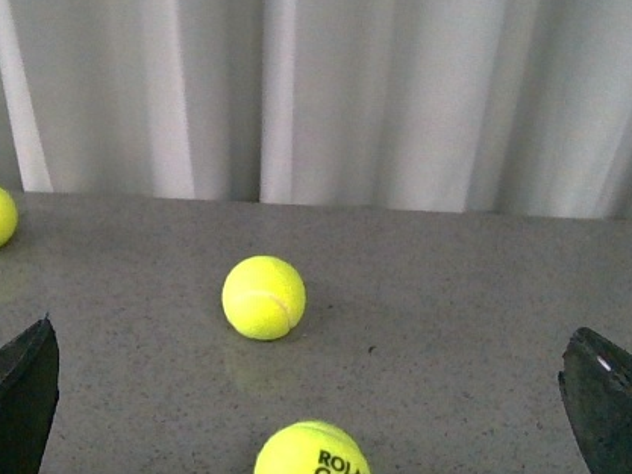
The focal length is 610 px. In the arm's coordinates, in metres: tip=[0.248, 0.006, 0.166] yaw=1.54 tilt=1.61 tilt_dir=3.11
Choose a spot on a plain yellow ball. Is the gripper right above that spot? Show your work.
Plain yellow ball: at (262, 296)
Spot straight below the gripper: below the image
Error right in the image ≈ -0.005 m
Error up in the image ≈ 0.300 m
Image right, in the arm's axes = (cos(yaw), sin(yaw)) = (cos(1.54), sin(1.54)) = (0.031, 1.000)
Image up, in the arm's axes = (-sin(yaw), cos(yaw)) = (-1.000, 0.031)
Move = error right × image right + error up × image up = -0.005 × (0.031, 1.000) + 0.300 × (-1.000, 0.031) = (-0.300, 0.004) m
Target = tip + move = (0.248, 0.006) + (-0.300, 0.004) = (-0.052, 0.010) m
Length of the move = √((-0.300)² + 0.004²) = 0.300 m
Lined up (within 0.02 m)? 0.300 ≥ 0.02, so no
